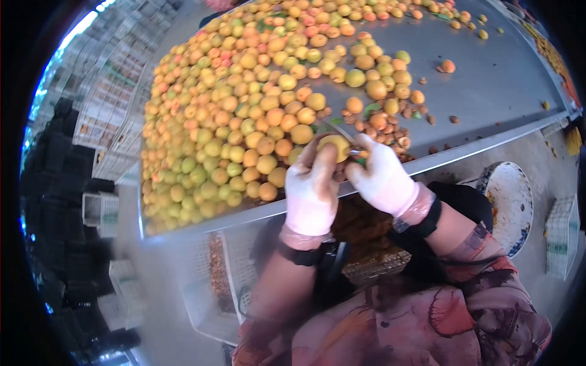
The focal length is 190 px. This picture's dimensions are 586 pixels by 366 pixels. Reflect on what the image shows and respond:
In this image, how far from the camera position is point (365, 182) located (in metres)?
0.231

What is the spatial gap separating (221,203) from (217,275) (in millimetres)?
609

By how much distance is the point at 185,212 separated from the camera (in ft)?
1.337

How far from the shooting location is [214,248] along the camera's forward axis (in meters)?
0.860

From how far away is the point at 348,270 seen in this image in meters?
0.612

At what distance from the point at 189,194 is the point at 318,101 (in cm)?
39.6

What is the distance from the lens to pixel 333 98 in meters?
0.489

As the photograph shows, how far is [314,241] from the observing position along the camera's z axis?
9.94 inches

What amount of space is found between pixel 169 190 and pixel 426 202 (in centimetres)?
54.5

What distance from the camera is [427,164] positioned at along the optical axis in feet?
0.972

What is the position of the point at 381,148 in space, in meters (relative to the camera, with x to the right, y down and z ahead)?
(0.098, -0.053, 0.228)

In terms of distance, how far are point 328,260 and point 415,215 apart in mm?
138

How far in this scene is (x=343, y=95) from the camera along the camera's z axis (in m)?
0.463

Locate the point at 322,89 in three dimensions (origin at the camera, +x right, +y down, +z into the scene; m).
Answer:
(0.045, -0.271, 0.461)

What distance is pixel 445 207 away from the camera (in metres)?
0.219

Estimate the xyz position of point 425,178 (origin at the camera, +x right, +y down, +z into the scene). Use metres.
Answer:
(0.493, -0.042, 0.665)
